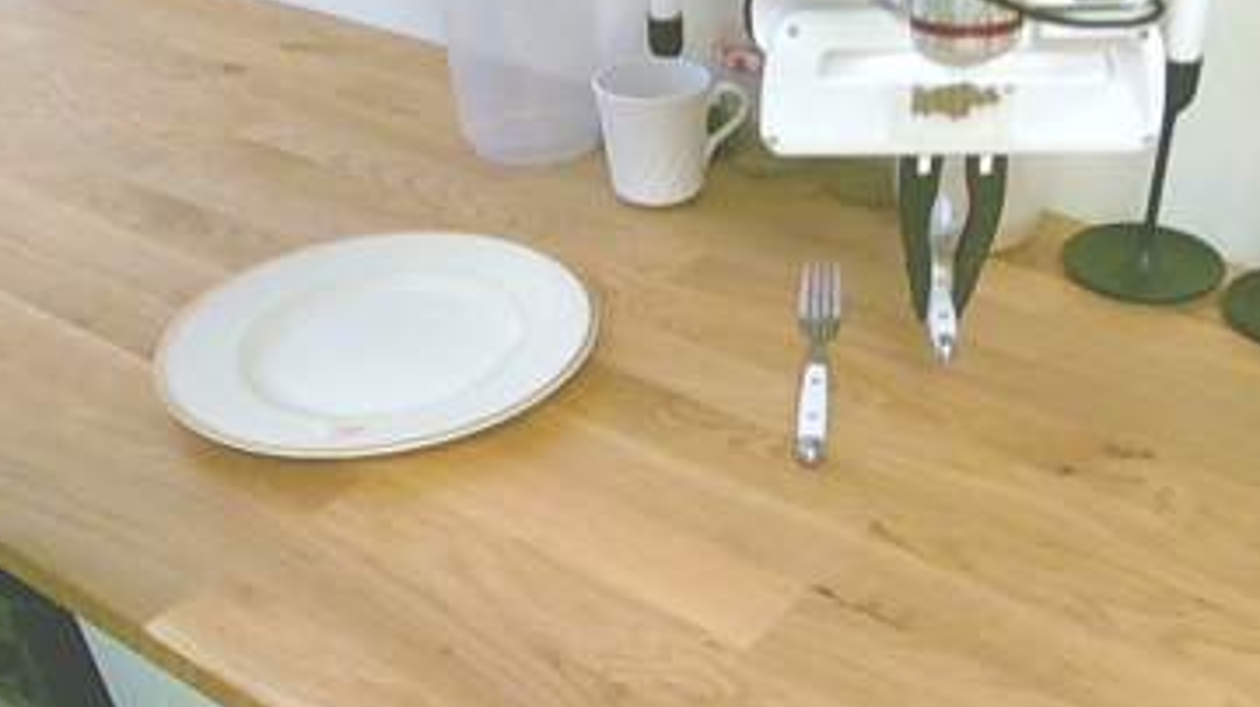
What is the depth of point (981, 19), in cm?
62.7
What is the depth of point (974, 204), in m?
0.71
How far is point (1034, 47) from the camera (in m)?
0.65
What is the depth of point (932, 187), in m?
0.70
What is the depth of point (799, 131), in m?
0.68
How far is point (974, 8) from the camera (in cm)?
61.2
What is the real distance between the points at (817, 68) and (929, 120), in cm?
6.1
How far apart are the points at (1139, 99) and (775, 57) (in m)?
0.18
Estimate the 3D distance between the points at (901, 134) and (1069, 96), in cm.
8.3
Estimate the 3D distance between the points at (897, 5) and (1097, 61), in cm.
10.0
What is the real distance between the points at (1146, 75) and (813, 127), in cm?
16.1
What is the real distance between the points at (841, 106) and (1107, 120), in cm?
13.0
